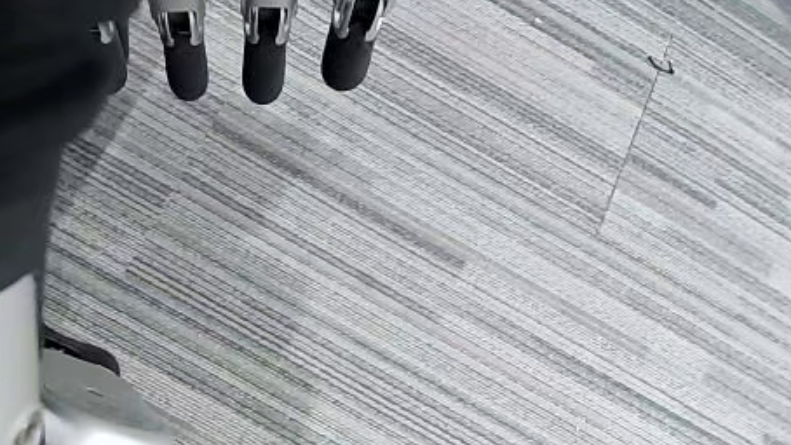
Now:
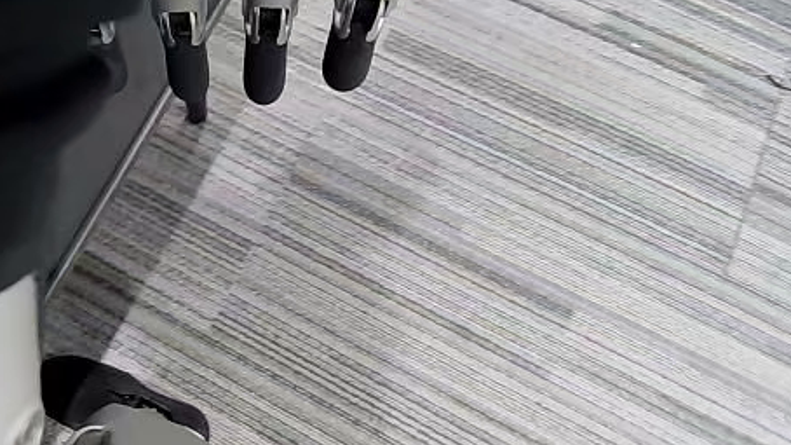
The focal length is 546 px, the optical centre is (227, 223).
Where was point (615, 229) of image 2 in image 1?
[507, 189]
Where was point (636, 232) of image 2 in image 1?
[524, 193]
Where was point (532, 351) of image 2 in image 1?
[426, 298]
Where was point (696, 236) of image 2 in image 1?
[575, 198]
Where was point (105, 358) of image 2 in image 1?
hidden
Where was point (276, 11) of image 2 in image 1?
on the gripper
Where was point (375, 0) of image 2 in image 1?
on the gripper
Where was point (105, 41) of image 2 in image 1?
on the gripper
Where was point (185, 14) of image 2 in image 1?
on the gripper
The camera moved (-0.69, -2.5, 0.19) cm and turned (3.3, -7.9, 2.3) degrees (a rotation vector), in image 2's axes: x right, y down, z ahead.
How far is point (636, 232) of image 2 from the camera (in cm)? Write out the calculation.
Same point in image 1: (524, 193)
Lens distortion: small
Corrected for the turn = (524, 193) rotated by (-3.3, 7.9, -2.3) degrees = (628, 209)
Disparity in y = 209 - 232 = -23 px
Pixels from centre = 209 - 223 = -14 px
Depth = (focal length · move down - pixels from centre · move ahead) / disparity = (546 · (-2.5) - (-14) · 0.19) / (-23) = (-1365 - (-2.66)) / (-23) = -1362.34 / (-23) = 59.2 cm
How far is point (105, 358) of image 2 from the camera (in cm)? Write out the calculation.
Same point in image 1: hidden, so can't triangulate
Estimated depth ≈ 58.5 cm
